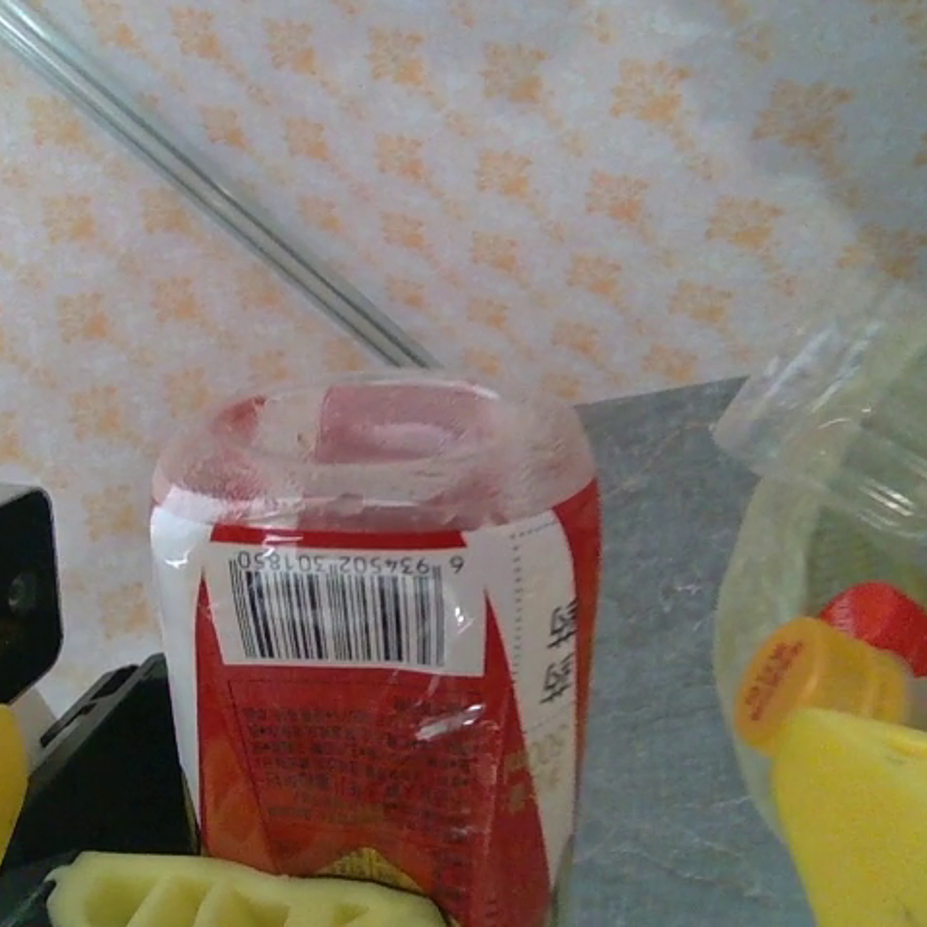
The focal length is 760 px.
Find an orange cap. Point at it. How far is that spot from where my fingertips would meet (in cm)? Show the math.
Where the fingertips would meet: at (399, 741), depth ≈ 9.3 cm
Orange cap: at (810, 667), depth ≈ 14.7 cm
Forward = object depth − fingertip depth = 14.7 − 9.3 = 5.4 cm
Right of the fingertips ≈ 8.1 cm
Down from the fingertips ≈ 0.6 cm
Straight-line distance = √(forward² + right² + down²) = √(5.4² + 8.1² + 0.6²) = 9.8 cm
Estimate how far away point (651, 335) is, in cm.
70.0
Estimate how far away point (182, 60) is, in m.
0.663
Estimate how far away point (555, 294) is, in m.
0.712
